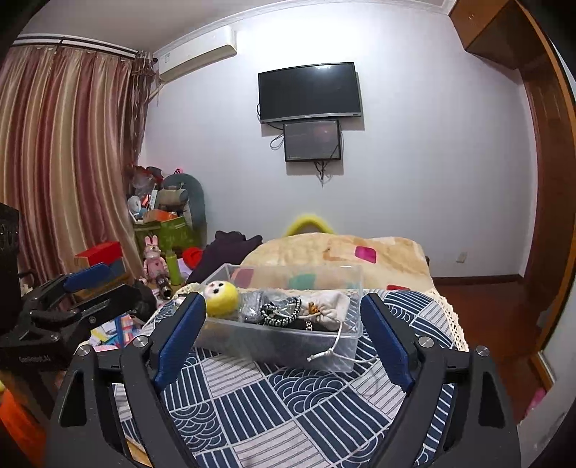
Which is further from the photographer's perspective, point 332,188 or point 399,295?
point 332,188

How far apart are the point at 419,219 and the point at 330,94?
110.3 cm

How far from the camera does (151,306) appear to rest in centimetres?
69.8

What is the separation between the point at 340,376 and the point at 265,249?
0.694 metres

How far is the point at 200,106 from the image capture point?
1603mm

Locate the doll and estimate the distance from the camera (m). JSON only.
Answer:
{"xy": [221, 298], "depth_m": 0.259}

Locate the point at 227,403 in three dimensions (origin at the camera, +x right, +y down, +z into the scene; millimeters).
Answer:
(-64, 192, 203)

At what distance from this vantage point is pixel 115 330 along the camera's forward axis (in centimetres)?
60.3

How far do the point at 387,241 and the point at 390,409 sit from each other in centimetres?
78.2

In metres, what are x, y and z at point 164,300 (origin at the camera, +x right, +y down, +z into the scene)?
(-0.541, 0.282, 0.894)

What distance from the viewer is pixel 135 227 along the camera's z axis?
1.539 metres

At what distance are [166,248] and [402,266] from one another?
152.3 cm

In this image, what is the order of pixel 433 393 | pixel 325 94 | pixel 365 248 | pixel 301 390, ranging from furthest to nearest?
pixel 325 94 → pixel 365 248 → pixel 301 390 → pixel 433 393

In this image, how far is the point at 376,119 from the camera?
4.273ft

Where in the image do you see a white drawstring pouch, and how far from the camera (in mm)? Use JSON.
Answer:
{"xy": [329, 304], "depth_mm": 256}

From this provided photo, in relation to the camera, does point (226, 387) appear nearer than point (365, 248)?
Yes

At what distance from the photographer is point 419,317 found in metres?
0.262

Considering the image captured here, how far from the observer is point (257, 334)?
0.239 meters

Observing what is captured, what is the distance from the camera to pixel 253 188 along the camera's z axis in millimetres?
1704
